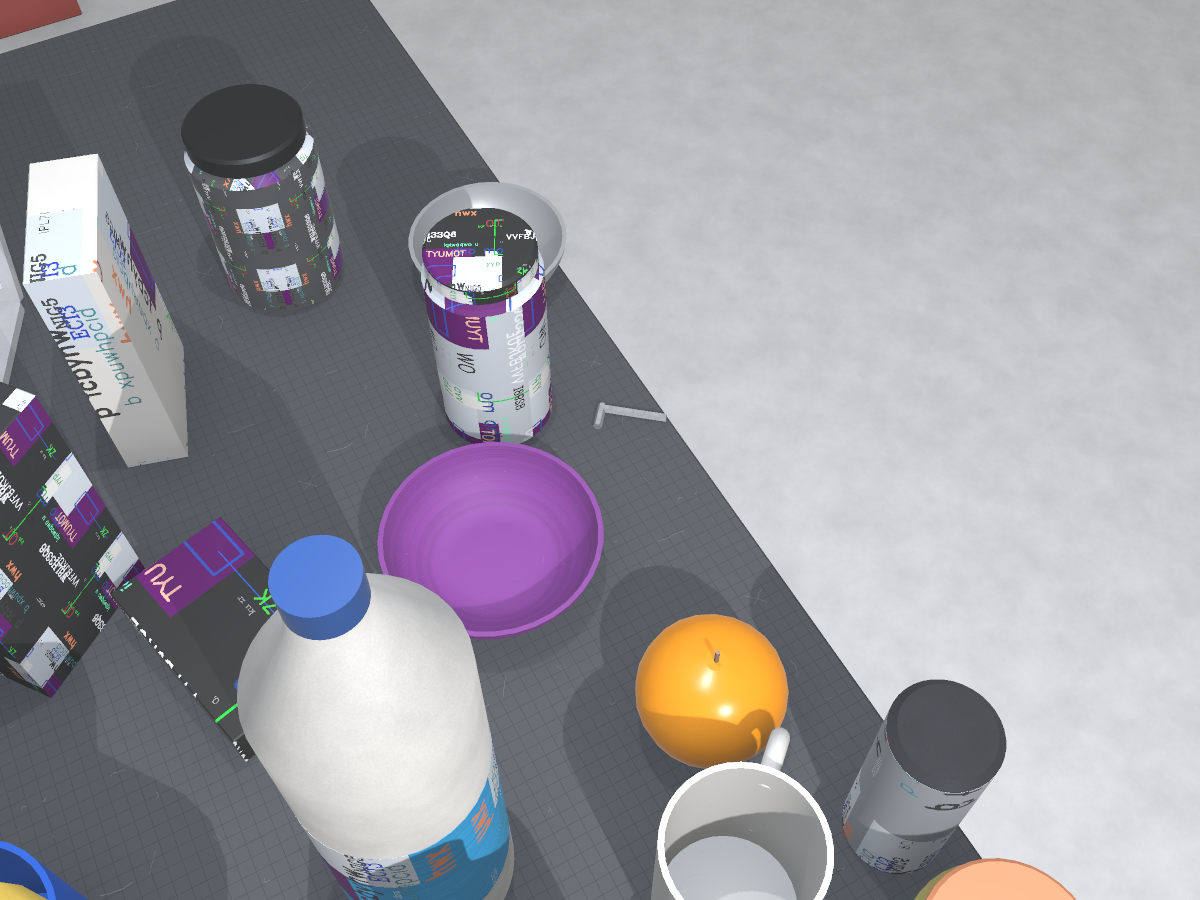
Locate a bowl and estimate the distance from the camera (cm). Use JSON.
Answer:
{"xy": [495, 535], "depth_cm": 75.4}

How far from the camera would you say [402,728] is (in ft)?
1.392

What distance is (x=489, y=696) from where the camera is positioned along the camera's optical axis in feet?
2.291

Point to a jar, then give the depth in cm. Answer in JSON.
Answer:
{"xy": [488, 324], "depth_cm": 68.9}

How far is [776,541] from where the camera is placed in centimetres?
161.3

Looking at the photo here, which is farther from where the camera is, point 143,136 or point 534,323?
point 143,136

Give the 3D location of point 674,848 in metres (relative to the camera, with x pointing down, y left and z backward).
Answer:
(0.204, -0.038, -0.627)

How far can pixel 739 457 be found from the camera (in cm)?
168.9

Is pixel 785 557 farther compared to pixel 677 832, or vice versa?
pixel 785 557

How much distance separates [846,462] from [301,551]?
1.360 m

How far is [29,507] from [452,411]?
25.4cm

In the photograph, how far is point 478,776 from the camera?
494mm

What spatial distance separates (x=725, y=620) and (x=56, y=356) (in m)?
0.503

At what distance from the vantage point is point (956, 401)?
1742 millimetres

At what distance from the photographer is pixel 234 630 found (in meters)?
0.689

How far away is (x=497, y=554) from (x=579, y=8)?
175.0cm

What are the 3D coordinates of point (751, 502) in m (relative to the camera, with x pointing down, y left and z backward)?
(0.071, -0.204, -1.647)

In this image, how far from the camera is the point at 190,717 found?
27.23 inches

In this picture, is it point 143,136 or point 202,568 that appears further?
point 143,136
